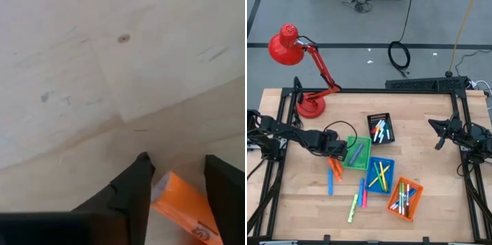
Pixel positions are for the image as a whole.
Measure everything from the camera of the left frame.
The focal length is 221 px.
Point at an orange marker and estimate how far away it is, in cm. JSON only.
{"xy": [182, 208], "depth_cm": 9.8}
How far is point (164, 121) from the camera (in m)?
0.098
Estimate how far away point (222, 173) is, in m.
0.084
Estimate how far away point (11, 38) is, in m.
0.090
